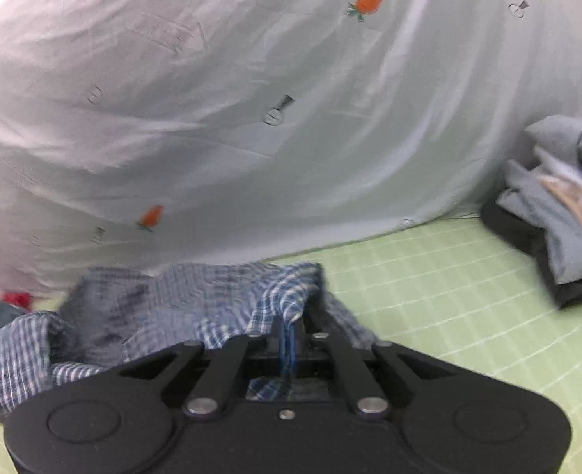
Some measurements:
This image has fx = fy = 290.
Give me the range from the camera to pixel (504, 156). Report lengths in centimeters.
About 40.9 cm.
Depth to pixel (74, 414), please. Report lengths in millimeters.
The depth is 40 mm.
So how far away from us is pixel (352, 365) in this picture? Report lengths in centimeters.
7.3 cm, roughly.
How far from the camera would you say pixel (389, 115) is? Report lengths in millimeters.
Roughly 398 mm from the viewpoint.
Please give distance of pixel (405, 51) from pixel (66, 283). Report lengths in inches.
About 32.5 in apart.
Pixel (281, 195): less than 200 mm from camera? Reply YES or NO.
NO
